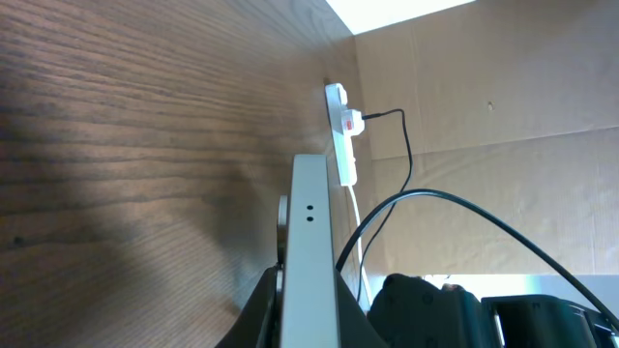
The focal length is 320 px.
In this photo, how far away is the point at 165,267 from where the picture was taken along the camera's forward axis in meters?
0.21

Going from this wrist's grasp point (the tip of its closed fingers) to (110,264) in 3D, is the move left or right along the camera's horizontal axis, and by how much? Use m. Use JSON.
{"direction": "left", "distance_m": 0.112}

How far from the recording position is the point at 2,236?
13.3cm

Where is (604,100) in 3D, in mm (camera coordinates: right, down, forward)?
(773, -197, 825)

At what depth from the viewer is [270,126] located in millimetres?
382

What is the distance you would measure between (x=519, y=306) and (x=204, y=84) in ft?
1.01

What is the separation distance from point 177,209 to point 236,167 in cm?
8.7

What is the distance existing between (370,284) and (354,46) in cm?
71.8

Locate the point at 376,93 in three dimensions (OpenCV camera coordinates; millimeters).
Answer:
(209, -264, 1020)

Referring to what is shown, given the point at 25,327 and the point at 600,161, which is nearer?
the point at 25,327

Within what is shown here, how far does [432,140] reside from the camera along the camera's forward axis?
0.98 m

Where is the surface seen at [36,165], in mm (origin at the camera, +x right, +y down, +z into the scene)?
(-130, -4, 147)

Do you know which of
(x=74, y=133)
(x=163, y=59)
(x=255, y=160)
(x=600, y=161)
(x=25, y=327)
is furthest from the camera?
(x=600, y=161)

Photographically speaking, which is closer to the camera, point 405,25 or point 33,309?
point 33,309

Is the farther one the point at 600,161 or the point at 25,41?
the point at 600,161

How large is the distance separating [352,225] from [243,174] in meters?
0.43

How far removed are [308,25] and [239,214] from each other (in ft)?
1.38

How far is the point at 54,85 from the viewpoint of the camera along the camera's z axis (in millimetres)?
158

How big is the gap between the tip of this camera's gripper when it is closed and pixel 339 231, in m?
0.51

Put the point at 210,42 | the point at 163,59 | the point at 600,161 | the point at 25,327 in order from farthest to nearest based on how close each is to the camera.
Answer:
the point at 600,161, the point at 210,42, the point at 163,59, the point at 25,327

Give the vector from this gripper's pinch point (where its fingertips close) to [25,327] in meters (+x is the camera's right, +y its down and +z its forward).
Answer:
(-0.124, 0.033, 0.041)

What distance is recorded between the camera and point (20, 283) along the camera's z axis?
0.14 metres

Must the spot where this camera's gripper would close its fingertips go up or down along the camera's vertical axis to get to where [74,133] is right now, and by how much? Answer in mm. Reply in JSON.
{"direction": "up", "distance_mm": 55}

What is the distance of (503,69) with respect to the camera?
89.6cm

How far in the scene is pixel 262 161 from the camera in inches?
13.90

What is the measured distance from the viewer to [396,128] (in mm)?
1015

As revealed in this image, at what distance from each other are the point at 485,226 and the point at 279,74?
32.71 inches
